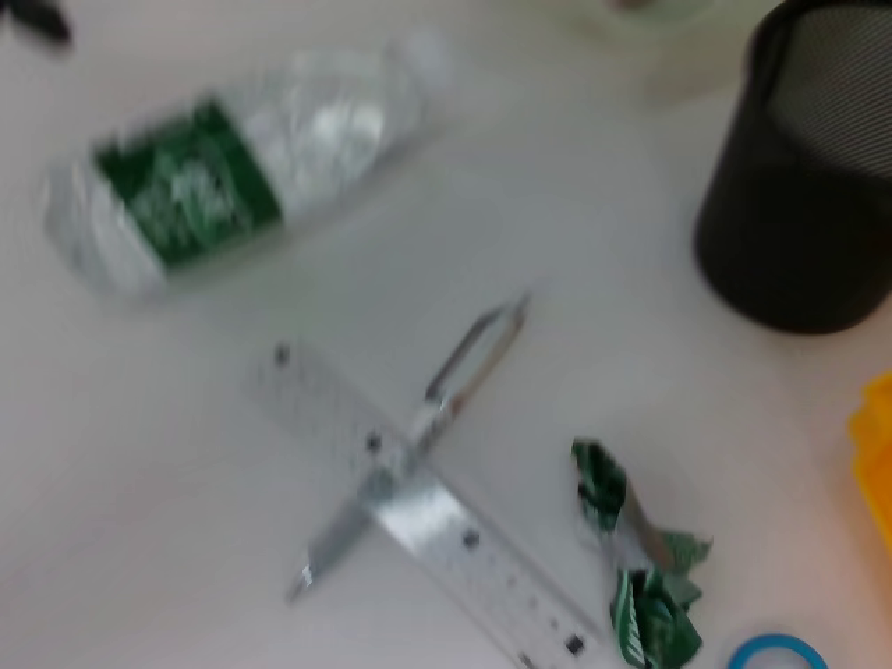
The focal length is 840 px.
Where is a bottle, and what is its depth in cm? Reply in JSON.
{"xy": [265, 149], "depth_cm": 33.4}
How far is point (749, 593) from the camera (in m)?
0.292
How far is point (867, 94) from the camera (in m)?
0.303
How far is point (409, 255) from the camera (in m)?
0.362
